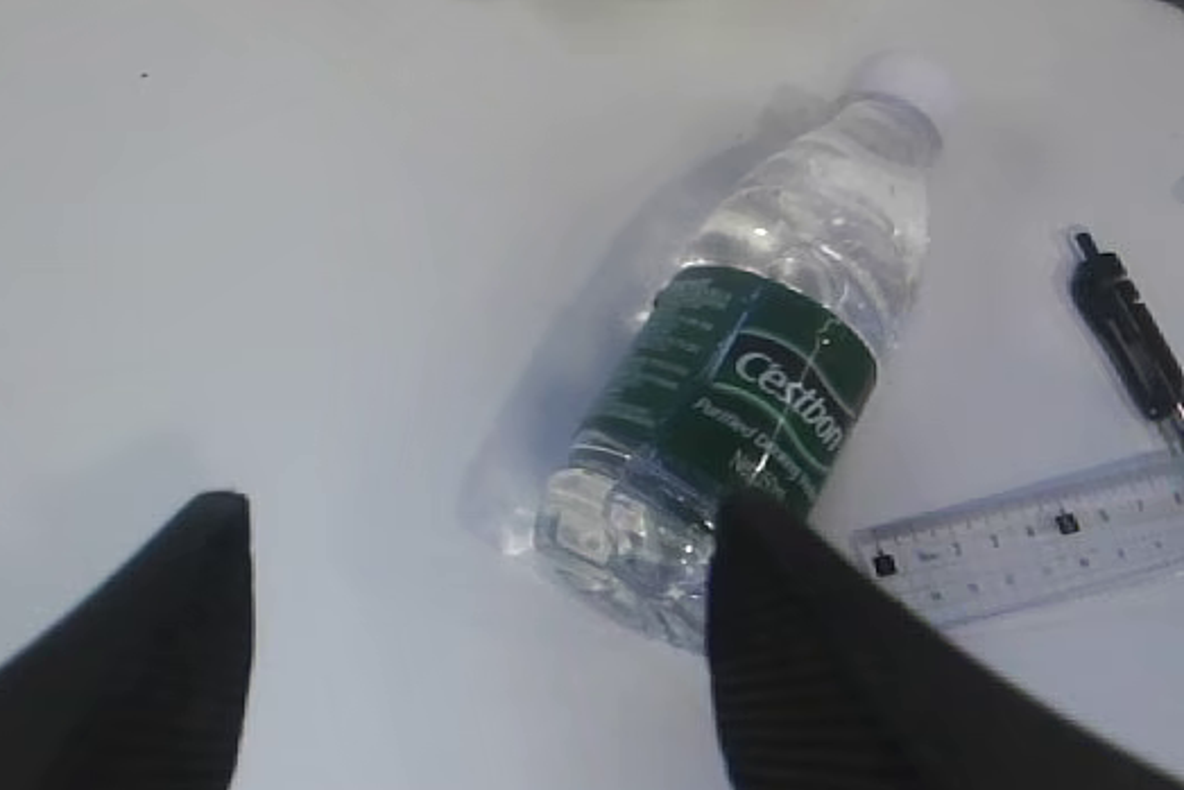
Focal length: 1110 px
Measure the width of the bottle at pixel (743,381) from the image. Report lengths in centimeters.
That'd be about 5.6 cm.

